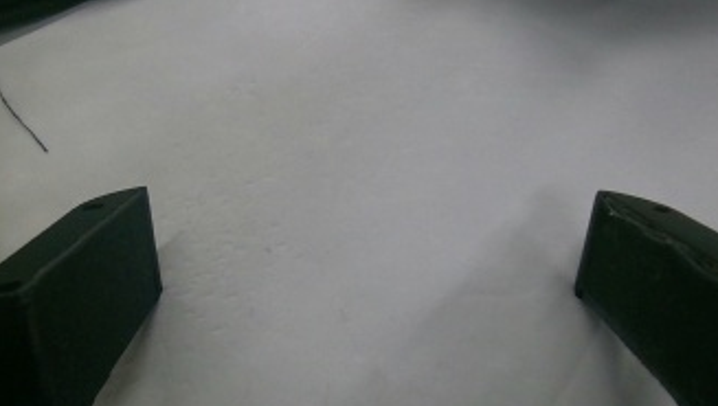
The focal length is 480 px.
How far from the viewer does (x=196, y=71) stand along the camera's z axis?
12.1 cm

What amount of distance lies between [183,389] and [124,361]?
0.043ft

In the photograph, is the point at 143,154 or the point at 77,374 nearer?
the point at 77,374

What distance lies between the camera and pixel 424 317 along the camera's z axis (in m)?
0.095

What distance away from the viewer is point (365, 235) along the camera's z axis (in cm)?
10.3

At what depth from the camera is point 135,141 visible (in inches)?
4.33

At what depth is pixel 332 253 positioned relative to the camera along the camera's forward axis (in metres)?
0.100

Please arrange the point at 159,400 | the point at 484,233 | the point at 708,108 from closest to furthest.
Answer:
the point at 159,400, the point at 484,233, the point at 708,108

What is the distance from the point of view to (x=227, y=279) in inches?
3.78

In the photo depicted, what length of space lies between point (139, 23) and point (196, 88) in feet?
0.095

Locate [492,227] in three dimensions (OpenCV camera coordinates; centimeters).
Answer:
(2.9, 0.5, 10.6)

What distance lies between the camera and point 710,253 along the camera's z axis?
0.220 ft

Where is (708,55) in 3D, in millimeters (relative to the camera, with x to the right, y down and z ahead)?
(95, -40, 135)

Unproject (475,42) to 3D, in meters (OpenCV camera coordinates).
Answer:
(0.031, -0.043, 0.132)

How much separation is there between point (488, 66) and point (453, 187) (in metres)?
0.039

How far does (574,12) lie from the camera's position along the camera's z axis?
5.49 inches

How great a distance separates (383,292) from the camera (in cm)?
9.7

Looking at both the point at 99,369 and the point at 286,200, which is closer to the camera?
the point at 99,369

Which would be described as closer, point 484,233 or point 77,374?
point 77,374

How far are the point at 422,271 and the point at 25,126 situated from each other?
0.325ft

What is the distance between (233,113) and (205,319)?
51 millimetres

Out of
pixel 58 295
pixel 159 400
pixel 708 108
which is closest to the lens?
pixel 58 295

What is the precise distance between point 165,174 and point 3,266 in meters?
0.049
